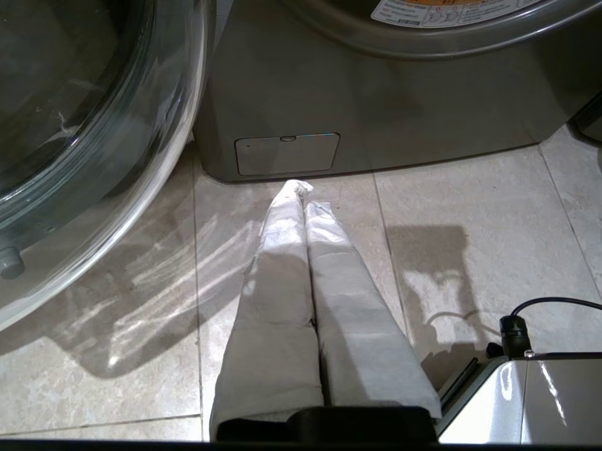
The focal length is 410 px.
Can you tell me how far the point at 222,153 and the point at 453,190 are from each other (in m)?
0.415

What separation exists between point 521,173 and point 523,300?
24.0cm

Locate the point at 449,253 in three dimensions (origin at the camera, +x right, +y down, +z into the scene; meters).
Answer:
(0.246, 0.046, 0.704)

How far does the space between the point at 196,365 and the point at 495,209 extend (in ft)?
1.866

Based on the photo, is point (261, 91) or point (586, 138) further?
point (586, 138)

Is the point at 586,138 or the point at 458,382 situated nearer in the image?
the point at 458,382

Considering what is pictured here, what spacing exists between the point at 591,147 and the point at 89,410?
978 millimetres

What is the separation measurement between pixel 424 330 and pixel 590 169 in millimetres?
452

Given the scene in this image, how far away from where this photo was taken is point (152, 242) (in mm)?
671

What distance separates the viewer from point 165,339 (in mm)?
610

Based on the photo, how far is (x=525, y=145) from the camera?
2.620 feet

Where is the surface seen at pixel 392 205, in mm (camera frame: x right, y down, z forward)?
(159, -37, 732)

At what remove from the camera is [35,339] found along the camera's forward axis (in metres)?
0.594

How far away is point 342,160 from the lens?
0.683m

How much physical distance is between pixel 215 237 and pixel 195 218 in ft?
0.170

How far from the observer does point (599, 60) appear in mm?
585

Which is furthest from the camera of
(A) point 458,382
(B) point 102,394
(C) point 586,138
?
(C) point 586,138

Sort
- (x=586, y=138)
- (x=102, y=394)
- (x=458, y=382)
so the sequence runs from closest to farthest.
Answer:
(x=458, y=382)
(x=102, y=394)
(x=586, y=138)

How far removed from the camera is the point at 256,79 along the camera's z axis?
0.487 m

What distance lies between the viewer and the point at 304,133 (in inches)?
23.61

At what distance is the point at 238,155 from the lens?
0.629 meters

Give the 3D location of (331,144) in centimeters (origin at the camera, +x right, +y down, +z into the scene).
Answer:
(4.5, -12.6, 63.4)

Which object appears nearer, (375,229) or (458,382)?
(458,382)
